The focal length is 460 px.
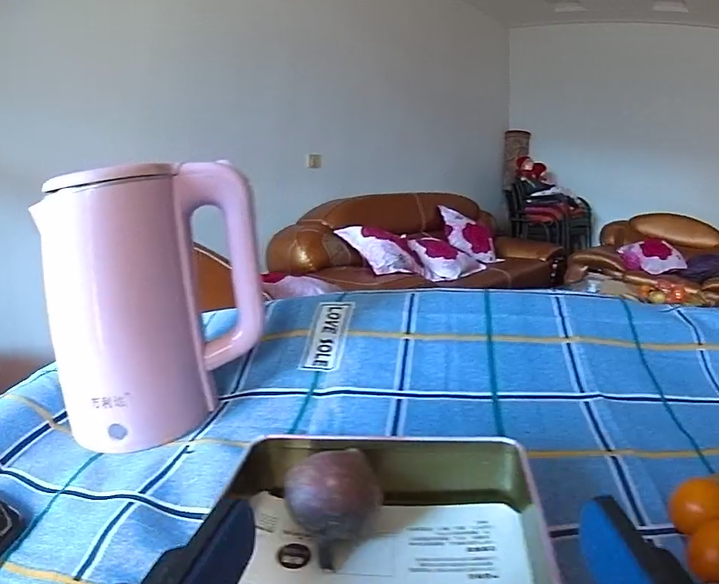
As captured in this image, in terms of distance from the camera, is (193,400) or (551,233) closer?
(193,400)

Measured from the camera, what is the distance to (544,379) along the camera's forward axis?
1.204 feet

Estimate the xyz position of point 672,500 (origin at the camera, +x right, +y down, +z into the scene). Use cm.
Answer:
(17.5, 11.0, 19.3)

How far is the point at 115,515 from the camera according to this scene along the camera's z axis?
226 mm

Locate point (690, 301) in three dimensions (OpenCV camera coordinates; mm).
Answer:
(1585, -22, 1811)

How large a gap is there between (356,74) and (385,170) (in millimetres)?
744

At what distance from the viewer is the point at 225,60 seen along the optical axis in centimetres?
227.3

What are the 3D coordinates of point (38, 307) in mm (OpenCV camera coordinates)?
(-1487, -6, 1754)

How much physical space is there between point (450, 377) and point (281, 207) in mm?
2454

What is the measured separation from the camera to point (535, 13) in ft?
12.025

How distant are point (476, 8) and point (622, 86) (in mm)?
1552

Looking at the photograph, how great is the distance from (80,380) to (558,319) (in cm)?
43.7

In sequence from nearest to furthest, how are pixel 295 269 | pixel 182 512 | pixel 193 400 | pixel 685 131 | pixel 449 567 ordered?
pixel 449 567 → pixel 182 512 → pixel 193 400 → pixel 295 269 → pixel 685 131

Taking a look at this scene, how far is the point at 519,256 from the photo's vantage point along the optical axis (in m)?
3.268

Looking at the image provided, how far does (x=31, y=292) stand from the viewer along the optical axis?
172.1cm

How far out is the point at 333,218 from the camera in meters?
2.675

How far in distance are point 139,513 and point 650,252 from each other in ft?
11.594

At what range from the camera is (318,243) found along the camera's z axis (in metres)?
2.464

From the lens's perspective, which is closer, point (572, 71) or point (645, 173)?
point (645, 173)

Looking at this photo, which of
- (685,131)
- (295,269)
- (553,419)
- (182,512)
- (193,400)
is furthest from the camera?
(685,131)

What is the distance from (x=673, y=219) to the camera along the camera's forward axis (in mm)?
3153

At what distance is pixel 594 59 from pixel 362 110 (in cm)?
250.2

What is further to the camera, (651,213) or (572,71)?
(572,71)
